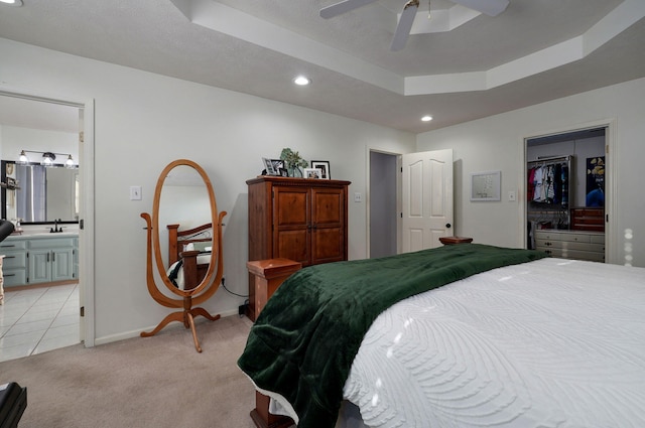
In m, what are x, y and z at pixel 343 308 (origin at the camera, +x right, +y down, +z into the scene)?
(0.07, 0.33, 1.01)

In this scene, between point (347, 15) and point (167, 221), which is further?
point (167, 221)

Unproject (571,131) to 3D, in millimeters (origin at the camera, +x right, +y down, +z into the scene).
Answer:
(2812, -932, 3281)

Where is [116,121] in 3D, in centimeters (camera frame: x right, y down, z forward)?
(-178, -80, 251)

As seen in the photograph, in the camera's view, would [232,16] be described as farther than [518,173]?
No

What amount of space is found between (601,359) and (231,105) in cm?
326

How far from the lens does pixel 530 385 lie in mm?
625

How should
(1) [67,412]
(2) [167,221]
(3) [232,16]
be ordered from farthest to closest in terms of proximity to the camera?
(2) [167,221] > (3) [232,16] > (1) [67,412]

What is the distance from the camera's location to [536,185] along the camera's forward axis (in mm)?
4883

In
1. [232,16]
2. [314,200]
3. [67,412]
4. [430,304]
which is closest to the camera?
[430,304]

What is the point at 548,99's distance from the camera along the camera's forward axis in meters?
3.35

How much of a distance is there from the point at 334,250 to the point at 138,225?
1910 mm

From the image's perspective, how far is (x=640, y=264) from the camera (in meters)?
2.82

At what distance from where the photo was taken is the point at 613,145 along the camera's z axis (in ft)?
9.80

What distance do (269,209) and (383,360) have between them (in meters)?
2.09

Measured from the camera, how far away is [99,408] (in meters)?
1.66

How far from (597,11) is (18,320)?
5770 mm

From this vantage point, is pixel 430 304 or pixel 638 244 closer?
pixel 430 304

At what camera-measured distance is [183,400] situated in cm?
172

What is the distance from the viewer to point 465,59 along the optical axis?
9.30 ft

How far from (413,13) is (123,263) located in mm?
2957

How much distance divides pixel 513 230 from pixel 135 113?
439 cm

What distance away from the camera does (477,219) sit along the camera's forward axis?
4.08 metres
